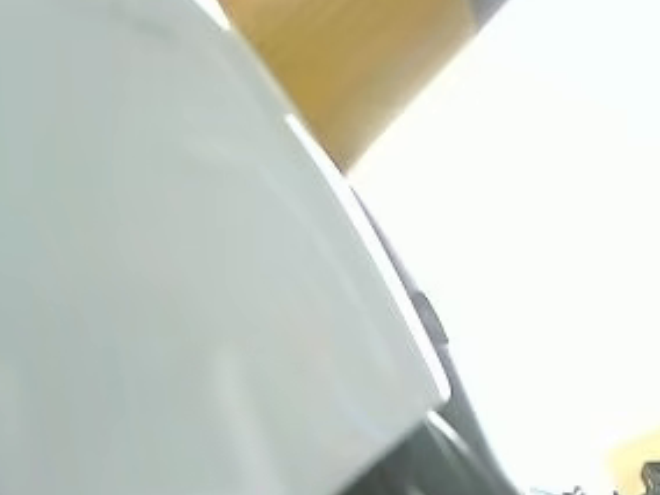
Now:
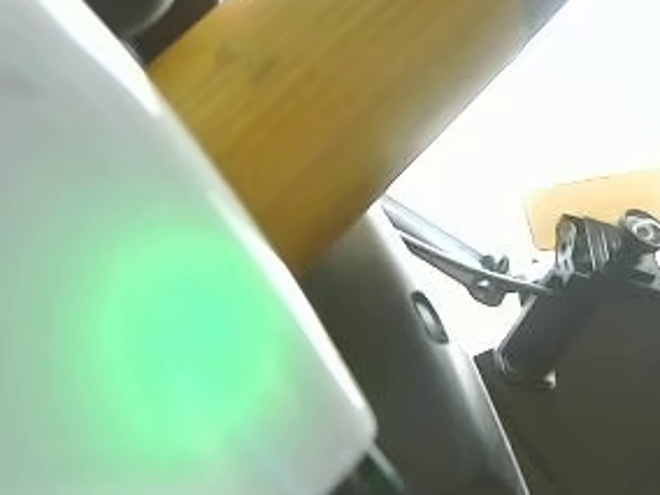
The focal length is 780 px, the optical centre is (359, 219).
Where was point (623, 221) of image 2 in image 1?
out of view
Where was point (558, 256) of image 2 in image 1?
out of view
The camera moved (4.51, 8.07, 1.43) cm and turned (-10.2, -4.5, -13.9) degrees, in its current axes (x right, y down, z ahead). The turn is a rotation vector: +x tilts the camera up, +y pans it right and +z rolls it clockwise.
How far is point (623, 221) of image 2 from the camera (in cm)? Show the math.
Same point in image 1: out of view, so can't triangulate
Estimated depth ~ 32.3 cm
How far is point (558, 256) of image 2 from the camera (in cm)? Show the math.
Same point in image 1: out of view, so can't triangulate
Estimated depth ~ 33.7 cm
